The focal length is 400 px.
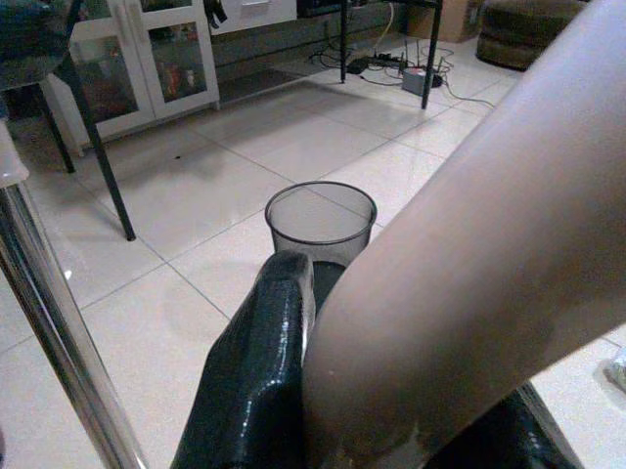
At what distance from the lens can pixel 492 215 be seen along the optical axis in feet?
0.209

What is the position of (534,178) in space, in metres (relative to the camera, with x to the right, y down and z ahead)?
(0.034, -0.008, 0.061)

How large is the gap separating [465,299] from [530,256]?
12 millimetres

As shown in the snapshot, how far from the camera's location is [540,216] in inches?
2.37

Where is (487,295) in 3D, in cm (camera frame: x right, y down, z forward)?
(2.8, 1.0, 6.4)

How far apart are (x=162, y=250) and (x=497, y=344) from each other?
1111mm

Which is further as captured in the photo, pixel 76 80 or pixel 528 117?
pixel 76 80

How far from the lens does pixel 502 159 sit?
65 millimetres

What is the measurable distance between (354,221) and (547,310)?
2.692 feet

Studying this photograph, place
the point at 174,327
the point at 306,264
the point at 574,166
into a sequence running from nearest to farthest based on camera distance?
the point at 574,166 < the point at 306,264 < the point at 174,327

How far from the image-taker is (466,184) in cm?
6.9

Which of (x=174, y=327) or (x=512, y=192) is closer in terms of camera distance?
(x=512, y=192)

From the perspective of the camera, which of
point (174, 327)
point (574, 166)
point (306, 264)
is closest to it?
point (574, 166)

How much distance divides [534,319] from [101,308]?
40.76 inches

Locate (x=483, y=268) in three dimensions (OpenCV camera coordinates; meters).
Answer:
(0.027, 0.006, 0.064)

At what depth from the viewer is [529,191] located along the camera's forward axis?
6.1 centimetres

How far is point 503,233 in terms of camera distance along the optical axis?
6.2 centimetres

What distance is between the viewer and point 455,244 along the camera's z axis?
6.7 centimetres

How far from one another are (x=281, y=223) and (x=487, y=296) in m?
0.818

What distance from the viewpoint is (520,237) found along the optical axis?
2.40 inches

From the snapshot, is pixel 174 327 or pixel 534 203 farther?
pixel 174 327

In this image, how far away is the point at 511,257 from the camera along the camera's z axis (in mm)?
62

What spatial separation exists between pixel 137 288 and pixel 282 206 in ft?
1.411
